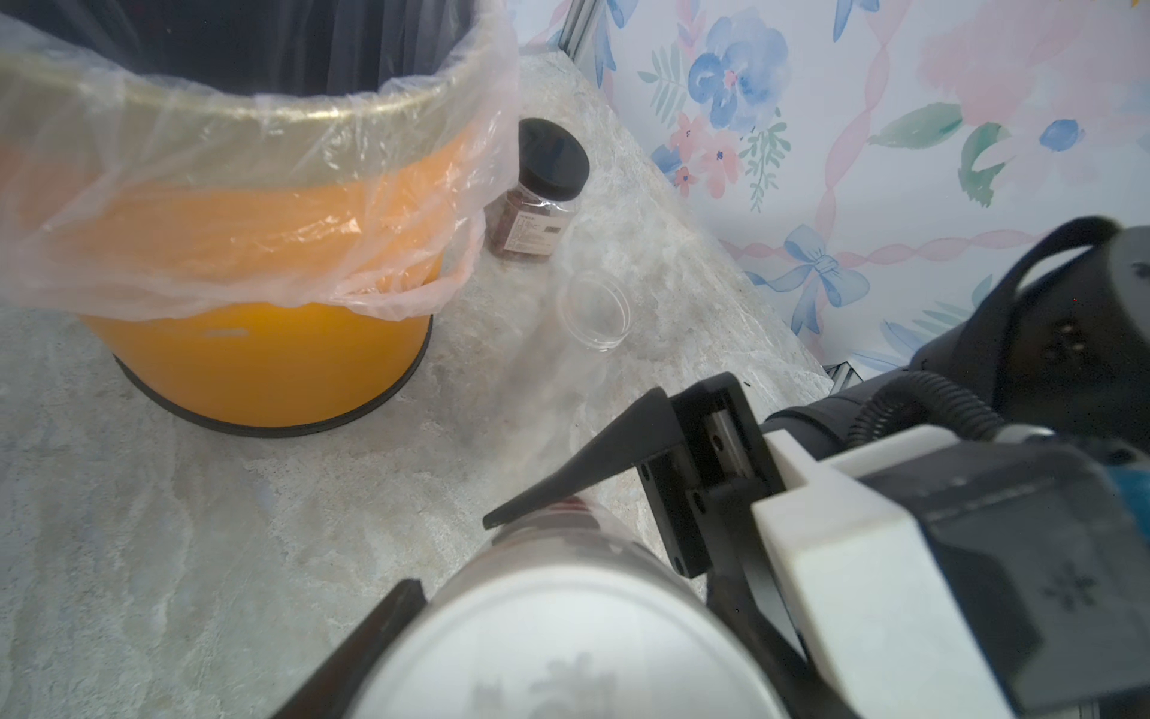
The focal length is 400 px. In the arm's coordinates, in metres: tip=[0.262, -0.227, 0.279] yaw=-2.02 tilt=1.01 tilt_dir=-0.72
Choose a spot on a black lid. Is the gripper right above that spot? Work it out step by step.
Black lid: pixel (553, 158)
Where the gripper would land: (431, 594)
Offset right in the picture ≈ 0.048 m
Offset up in the picture ≈ 0.353 m
Picture right, in the arm's axes = (cos(yaw), sin(yaw)) = (cos(-2.02), sin(-2.02)) = (-0.434, -0.901)
Picture up, in the arm's axes = (-sin(yaw), cos(yaw)) = (0.901, -0.434)
Move = offset right × picture right + offset up × picture up = 0.048 × (-0.434, -0.901) + 0.353 × (0.901, -0.434) = (0.297, -0.196) m
Goal = tip + move = (0.262, -0.227) + (0.297, -0.196) = (0.559, -0.423) m
Length of the move = √(0.297² + (-0.196)²) = 0.356 m
Lined up (within 0.02 m)? 0.356 ≥ 0.02, so no
